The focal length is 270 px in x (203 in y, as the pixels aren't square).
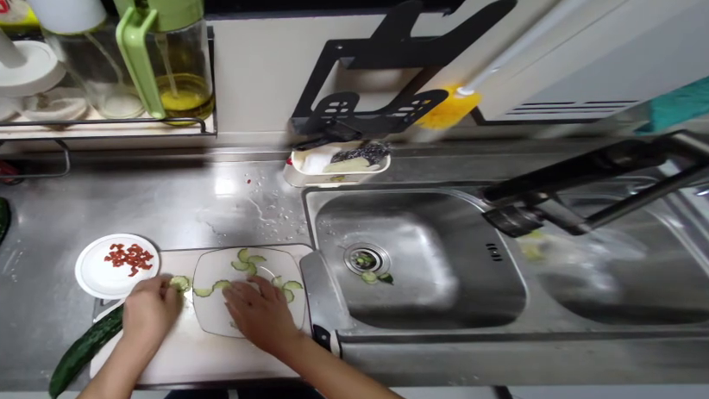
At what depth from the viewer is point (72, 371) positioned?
262mm

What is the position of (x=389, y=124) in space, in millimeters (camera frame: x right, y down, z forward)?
(46, -152, 496)

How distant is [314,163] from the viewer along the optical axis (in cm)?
56.6

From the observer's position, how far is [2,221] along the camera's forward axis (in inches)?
11.26

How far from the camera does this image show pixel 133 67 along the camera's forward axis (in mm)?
152

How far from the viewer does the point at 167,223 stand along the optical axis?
445mm

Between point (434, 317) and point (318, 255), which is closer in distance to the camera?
point (318, 255)

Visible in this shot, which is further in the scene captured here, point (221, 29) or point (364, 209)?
point (364, 209)

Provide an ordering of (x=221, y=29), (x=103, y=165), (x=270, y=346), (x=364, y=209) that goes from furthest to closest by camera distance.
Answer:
(x=364, y=209), (x=103, y=165), (x=270, y=346), (x=221, y=29)

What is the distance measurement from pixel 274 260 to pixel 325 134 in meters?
0.286

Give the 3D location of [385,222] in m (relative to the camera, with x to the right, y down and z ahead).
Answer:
(0.071, 0.082, 0.852)

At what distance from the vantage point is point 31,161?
1.197 feet

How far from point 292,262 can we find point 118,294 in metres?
0.312

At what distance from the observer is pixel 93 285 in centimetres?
32.8

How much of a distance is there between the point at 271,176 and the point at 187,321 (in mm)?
396

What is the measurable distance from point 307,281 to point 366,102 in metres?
0.400

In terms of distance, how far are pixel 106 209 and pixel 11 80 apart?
1.208 ft

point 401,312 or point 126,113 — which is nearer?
point 126,113

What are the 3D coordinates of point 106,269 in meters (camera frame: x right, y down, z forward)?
(-0.395, 0.167, 0.348)

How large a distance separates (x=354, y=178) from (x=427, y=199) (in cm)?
23.8

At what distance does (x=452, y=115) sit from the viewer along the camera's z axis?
1.713ft

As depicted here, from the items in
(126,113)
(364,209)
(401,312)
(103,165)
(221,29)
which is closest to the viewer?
(126,113)

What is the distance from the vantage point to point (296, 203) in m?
0.571
